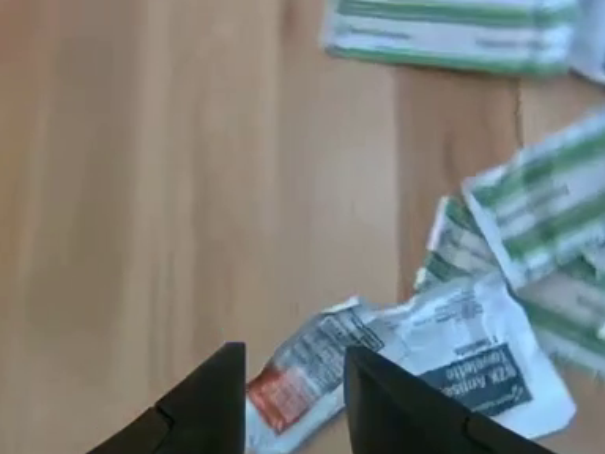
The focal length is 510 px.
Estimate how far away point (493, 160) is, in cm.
18.3
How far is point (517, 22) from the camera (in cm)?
18.9
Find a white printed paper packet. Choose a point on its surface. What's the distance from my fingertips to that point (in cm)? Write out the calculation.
Where the fingertips would meet: pixel (299, 377), depth ≈ 11.0 cm
White printed paper packet: pixel (503, 37), depth ≈ 18.9 cm
Forward = object depth − fingertip depth = 18.9 − 11.0 = 7.9 cm
Right of the fingertips ≈ 8.4 cm
Down from the fingertips ≈ -11.3 cm
Distance = √(forward² + right² + down²) = √(7.9² + 8.4² + (-11.3)²) = 16.1 cm
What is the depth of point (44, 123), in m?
0.206
